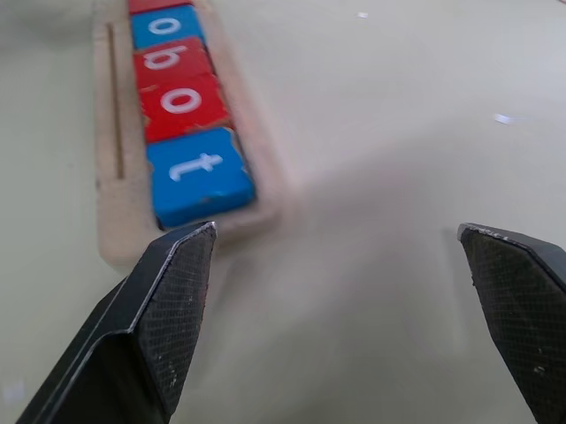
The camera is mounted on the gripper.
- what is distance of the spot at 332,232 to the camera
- 0.112m
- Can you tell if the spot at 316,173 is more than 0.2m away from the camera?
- No
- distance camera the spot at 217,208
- 0.110m
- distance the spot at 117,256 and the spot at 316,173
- 0.071m
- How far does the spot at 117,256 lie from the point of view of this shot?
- 0.106m
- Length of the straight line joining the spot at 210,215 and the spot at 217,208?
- 0.003m
